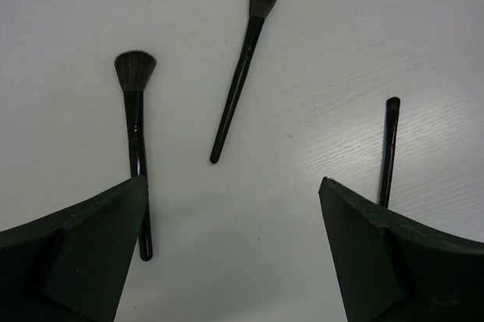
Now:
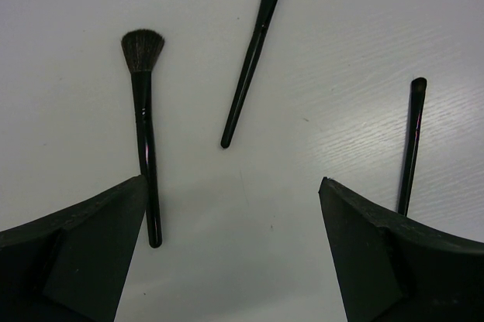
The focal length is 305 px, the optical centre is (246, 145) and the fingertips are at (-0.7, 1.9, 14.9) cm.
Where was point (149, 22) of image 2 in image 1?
[141, 43]
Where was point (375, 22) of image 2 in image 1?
[352, 46]
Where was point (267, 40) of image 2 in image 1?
[253, 62]
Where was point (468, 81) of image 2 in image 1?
[438, 100]
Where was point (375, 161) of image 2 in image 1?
[355, 174]
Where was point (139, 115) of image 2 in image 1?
[131, 132]
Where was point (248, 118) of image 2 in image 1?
[236, 134]
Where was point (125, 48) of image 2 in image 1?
[118, 68]
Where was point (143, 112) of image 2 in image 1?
[135, 129]
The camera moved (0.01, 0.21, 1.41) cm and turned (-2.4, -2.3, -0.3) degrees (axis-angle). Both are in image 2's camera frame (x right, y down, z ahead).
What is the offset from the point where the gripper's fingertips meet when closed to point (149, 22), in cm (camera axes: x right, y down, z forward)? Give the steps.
Match in image 1: (141, 43)
Lens distortion: small
Corrected for the turn = (141, 43) rotated by (2.4, 2.3, 0.3) degrees = (154, 29)
Shift in y = 29 − 22 = 7 px, too small to triangulate
Estimated depth ≈ 27.9 cm
Right of the camera ≈ -9.0 cm
Down from the camera ≈ -11.5 cm
From the fingertips = (right, down, depth) − fingertips = (-9.0, -11.5, 27.9) − (-0.7, 1.9, 14.9) = (-8.3, -13.4, 13.0) cm
If I closed now, would that point be between the fingertips? no
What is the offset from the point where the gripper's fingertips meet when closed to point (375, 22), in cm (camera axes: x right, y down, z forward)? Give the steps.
Match in image 1: (352, 46)
Lens distortion: small
Corrected for the turn = (352, 46) rotated by (2.4, 2.3, 0.3) degrees = (368, 31)
Shift in y = 31 − 22 = 9 px, too small to triangulate
Estimated depth ≈ 25.3 cm
Right of the camera ≈ 10.8 cm
Down from the camera ≈ -10.4 cm
From the fingertips = (right, down, depth) − fingertips = (10.8, -10.4, 25.3) − (-0.7, 1.9, 14.9) = (11.5, -12.3, 10.4) cm
If I closed now, would that point be between the fingertips? no
